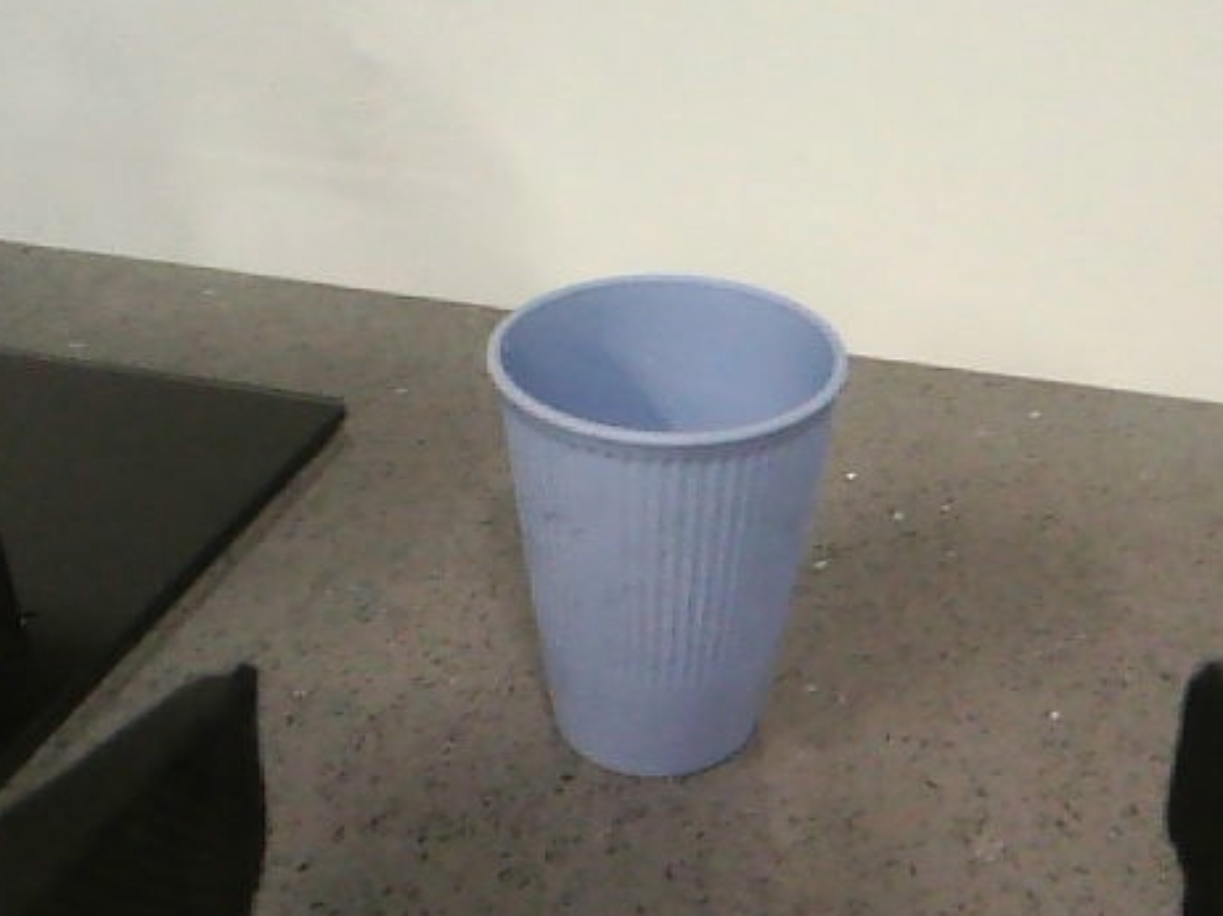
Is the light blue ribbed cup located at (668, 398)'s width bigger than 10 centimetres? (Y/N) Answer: N
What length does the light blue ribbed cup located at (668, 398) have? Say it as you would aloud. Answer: twelve centimetres
